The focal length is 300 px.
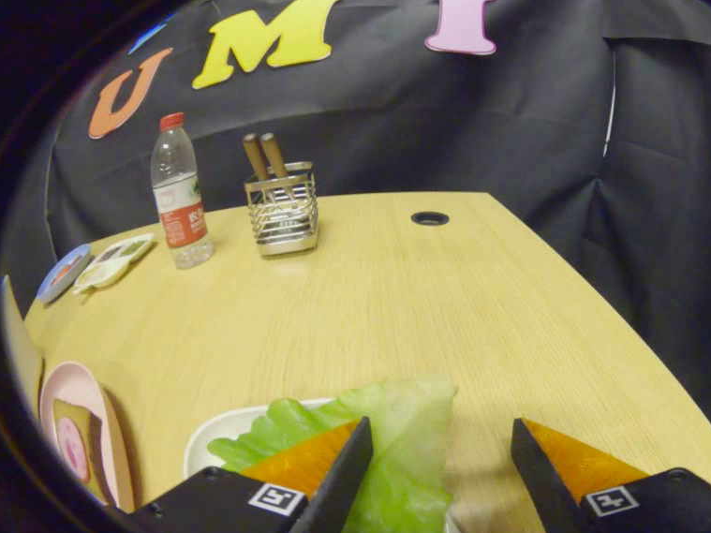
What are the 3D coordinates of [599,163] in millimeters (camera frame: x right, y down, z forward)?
(607, -351, 563)

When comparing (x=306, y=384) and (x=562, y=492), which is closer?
(x=562, y=492)

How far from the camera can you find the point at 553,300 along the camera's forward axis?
0.790 feet

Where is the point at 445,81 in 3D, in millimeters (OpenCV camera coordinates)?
(155, -501, 554)

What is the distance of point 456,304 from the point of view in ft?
0.832

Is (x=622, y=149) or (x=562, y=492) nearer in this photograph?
(x=562, y=492)

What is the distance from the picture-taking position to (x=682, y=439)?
0.071 meters

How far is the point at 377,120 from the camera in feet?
2.026

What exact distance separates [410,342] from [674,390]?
0.228 meters

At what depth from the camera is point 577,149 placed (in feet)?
1.846

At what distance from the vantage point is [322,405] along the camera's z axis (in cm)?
16.1

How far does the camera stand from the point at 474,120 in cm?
59.6

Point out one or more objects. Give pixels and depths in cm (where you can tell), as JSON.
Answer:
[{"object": "lettuce leaf", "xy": [399, 479], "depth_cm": 11.3}, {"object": "pink plate", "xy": [71, 394]}, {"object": "water bottle", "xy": [179, 193]}, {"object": "wire utensil holder", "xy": [282, 207]}]

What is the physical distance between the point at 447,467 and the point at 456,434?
2.6 cm

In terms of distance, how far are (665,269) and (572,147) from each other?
0.423m

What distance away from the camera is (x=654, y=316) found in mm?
404

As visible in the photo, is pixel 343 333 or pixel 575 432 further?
pixel 343 333

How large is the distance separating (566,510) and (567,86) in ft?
2.860
